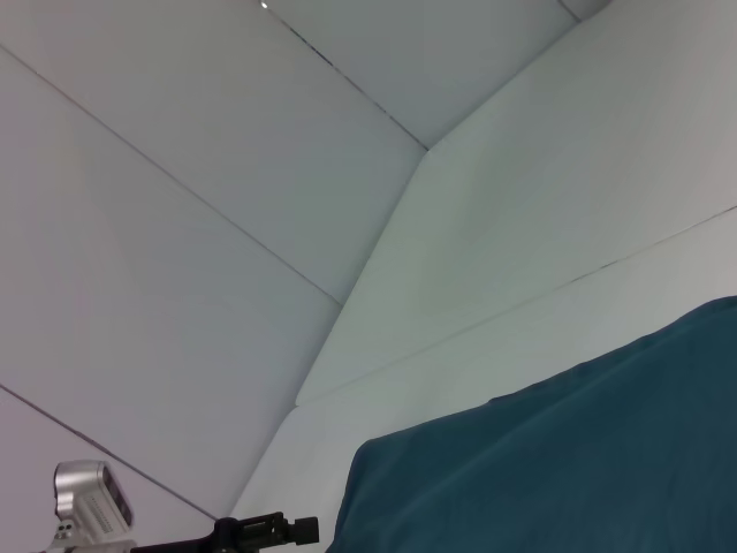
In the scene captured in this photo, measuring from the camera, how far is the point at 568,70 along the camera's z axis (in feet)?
3.12

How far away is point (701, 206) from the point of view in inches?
19.68

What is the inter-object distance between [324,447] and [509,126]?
0.53 metres

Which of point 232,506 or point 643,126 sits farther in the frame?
point 232,506

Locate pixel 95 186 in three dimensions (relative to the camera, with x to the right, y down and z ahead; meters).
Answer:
(-0.393, -0.131, 0.986)

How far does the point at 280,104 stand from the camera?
1172mm

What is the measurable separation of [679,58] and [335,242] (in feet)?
2.05

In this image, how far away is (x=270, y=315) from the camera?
3.533 feet

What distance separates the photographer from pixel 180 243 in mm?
1030

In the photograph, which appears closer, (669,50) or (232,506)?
(669,50)

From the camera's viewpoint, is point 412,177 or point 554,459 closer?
point 554,459

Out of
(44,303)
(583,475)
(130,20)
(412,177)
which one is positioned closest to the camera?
(583,475)

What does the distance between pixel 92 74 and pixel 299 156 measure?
33.3 centimetres

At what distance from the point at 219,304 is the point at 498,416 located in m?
0.60

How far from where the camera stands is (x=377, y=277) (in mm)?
1085

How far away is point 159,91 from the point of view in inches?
41.96

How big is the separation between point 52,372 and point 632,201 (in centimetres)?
72.8

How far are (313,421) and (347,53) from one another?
25.37 inches

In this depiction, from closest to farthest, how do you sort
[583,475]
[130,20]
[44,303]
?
[583,475] → [44,303] → [130,20]

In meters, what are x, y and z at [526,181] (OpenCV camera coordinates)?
(0.177, -0.114, 0.817)

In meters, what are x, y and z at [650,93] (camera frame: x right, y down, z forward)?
(0.270, -0.183, 0.693)

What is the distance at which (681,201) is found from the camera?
1.729 feet

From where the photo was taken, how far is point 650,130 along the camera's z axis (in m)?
0.64
